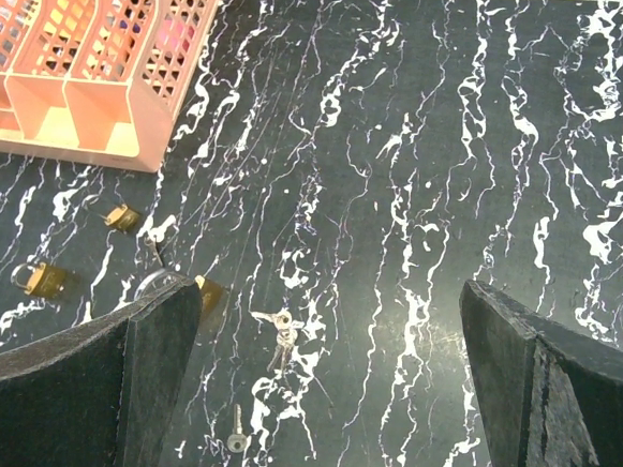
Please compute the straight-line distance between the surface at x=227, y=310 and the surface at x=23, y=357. 413 mm.
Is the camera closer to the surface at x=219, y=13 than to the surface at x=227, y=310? No.
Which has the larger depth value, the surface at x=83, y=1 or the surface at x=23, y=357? The surface at x=83, y=1.
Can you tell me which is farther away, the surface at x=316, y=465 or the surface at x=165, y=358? The surface at x=316, y=465.
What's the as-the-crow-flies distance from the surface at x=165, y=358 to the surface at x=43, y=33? 611 mm.
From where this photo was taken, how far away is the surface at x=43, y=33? 590 mm.
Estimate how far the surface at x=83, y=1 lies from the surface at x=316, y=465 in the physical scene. 637 mm.
